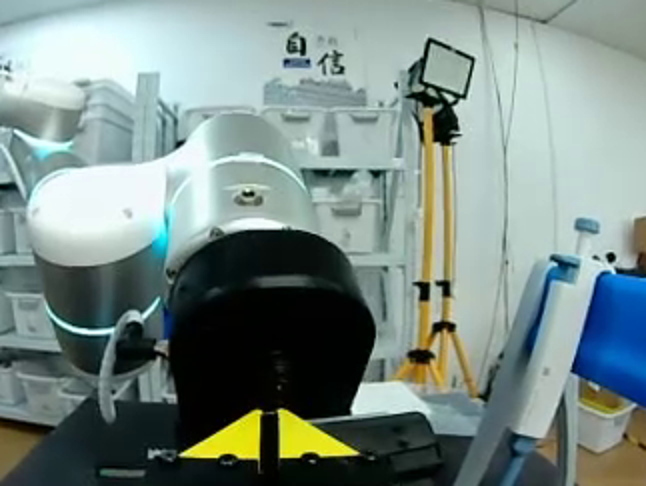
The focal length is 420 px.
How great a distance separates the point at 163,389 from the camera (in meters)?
1.769

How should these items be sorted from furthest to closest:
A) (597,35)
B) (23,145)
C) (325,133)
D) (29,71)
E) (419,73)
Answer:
(597,35) → (29,71) → (325,133) → (419,73) → (23,145)

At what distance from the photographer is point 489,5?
2.443 metres

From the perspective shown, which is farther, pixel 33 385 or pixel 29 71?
pixel 29 71

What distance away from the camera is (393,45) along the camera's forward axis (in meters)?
2.397

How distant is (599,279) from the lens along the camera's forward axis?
9.30 inches

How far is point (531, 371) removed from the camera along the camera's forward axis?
240 mm

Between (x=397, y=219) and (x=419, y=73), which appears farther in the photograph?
(x=397, y=219)

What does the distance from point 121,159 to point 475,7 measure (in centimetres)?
248.0

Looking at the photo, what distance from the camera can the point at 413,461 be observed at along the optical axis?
14.2 centimetres

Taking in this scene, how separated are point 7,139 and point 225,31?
1.398 meters

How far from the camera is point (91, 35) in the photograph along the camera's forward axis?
2170 mm

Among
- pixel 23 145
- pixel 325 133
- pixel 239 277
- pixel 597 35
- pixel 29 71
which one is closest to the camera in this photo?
pixel 239 277

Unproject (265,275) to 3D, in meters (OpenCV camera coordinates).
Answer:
(-0.016, 0.009, 0.114)

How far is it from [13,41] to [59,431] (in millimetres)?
2904

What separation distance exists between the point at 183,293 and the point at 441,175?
2.398m

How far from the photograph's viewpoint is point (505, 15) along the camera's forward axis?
250.7 centimetres

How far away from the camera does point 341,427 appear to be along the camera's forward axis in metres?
0.151

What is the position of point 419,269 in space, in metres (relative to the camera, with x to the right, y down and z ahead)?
(0.434, 0.113, 1.868)

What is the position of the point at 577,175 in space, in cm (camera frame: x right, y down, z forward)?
(181.5, -49.3, 258.2)

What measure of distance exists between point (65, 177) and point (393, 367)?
2.128 m

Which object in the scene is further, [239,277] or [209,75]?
[209,75]

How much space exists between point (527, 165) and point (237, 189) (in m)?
2.734
